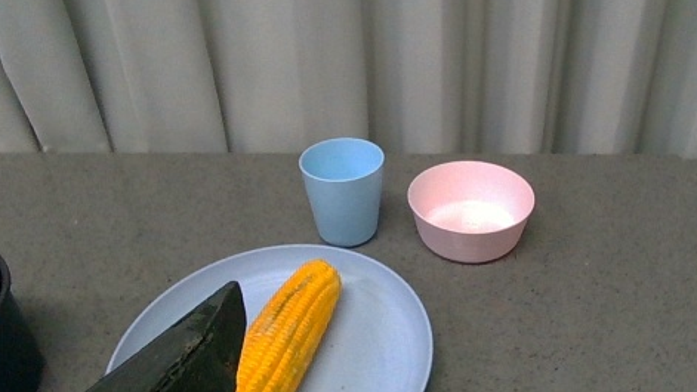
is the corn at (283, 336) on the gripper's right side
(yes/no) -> no
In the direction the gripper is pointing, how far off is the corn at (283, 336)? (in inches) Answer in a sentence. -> Along where the gripper points, the separation between its tips and the corn at (283, 336) is 8.2in.
